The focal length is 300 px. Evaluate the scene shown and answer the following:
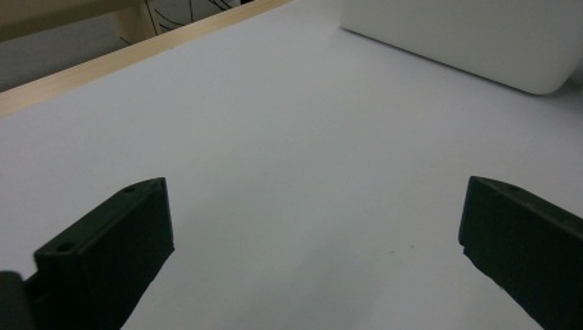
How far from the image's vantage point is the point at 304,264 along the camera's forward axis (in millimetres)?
184

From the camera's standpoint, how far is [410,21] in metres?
0.337

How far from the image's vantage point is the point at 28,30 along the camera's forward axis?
1.239m

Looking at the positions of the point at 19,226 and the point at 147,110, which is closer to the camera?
the point at 19,226

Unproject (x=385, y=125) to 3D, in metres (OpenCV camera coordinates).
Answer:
(0.087, -0.037, 0.277)

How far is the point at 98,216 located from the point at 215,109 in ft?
0.780

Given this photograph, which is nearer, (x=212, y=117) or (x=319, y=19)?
(x=212, y=117)

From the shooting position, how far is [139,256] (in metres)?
0.072

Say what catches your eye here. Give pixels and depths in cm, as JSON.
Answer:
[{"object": "white bin", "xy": [480, 41], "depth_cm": 30.1}]

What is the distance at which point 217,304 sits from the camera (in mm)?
167

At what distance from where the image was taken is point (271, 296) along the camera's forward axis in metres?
0.171

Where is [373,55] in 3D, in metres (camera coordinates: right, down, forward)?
(0.101, -0.136, 0.370)

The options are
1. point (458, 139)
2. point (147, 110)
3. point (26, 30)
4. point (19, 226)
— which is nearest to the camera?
point (19, 226)

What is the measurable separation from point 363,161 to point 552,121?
19.4 centimetres

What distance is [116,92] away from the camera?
0.310 metres

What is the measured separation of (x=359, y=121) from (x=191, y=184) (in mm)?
160

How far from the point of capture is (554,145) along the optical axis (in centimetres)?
25.8

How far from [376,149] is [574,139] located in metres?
0.178
